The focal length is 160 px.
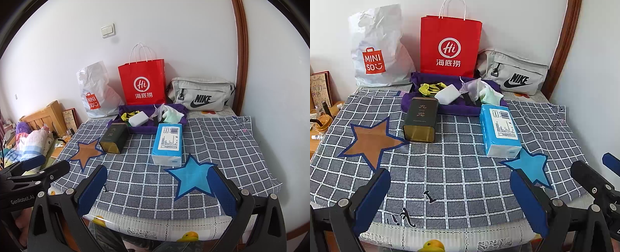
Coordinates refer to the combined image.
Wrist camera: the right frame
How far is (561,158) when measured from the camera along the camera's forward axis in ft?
1.449

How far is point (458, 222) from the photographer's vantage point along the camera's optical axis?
265mm

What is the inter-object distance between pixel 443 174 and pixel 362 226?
0.941 feet

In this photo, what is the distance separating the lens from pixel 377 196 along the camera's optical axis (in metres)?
0.083

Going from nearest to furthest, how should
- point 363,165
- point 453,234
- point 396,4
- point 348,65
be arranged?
point 453,234 → point 363,165 → point 396,4 → point 348,65

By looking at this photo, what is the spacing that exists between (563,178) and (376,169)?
20.24 inches

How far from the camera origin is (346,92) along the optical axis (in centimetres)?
68.8

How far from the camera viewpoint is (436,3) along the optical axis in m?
0.493

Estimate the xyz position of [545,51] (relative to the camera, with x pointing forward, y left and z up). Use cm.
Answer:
(70.8, -46.0, 41.2)

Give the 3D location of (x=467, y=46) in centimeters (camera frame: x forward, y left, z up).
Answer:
(54.3, -1.7, 30.5)

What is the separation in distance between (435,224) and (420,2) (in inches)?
29.57

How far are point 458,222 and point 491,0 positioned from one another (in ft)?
2.597

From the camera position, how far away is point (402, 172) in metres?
0.321

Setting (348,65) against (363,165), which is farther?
(348,65)

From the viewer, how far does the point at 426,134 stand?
0.380 m

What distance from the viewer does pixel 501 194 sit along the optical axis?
0.330m

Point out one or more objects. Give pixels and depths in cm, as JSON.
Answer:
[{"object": "checked tablecloth", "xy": [465, 179], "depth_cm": 34.1}]

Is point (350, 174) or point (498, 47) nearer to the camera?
point (350, 174)
